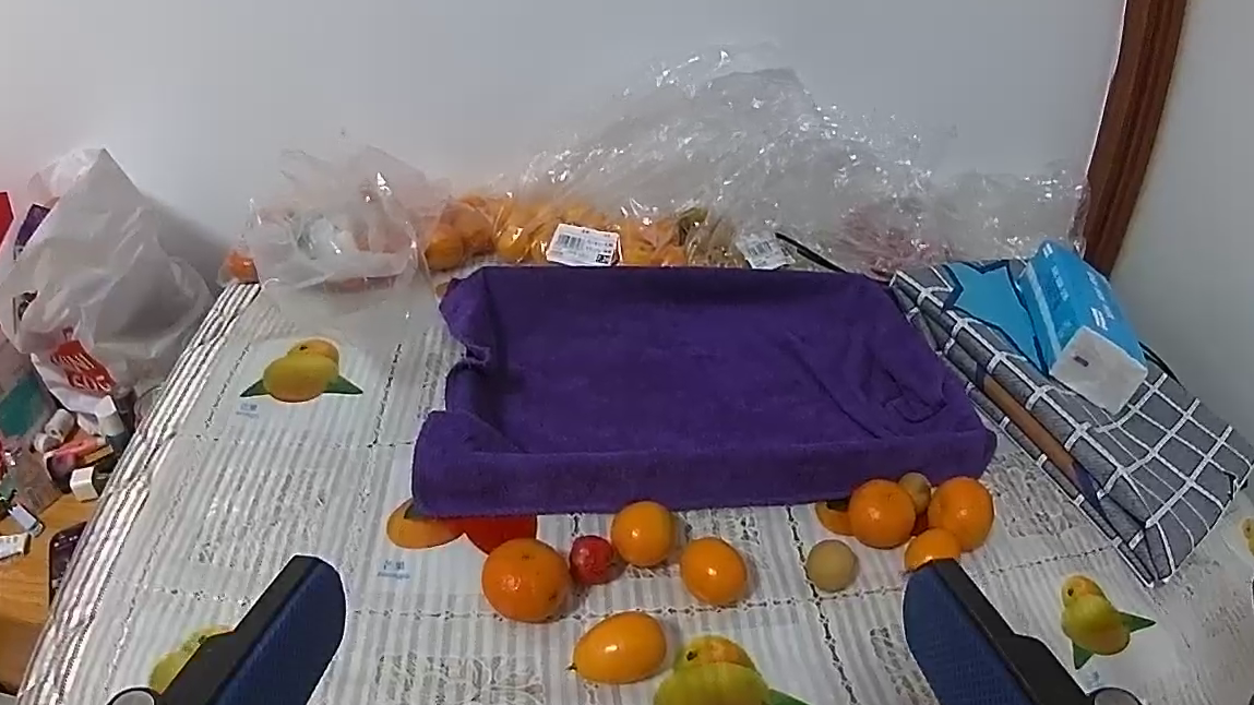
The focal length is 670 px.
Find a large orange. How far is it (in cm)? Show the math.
Pixel: (525, 576)
Opposite edges: (481, 575), (570, 584)
Size in pixels = √((570 - 481)² + (584 - 575)²) = 89 px
Physical size ≈ 4.2 cm
Depth = focal length · physical size / size in pixels = 670 · 4.2 / 89 = 31.6 cm
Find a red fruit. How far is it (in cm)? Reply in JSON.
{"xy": [592, 557], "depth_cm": 32.4}
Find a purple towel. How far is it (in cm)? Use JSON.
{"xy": [597, 389], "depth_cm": 44.9}
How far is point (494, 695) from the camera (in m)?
0.274
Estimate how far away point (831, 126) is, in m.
0.614
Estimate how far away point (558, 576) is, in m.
0.304
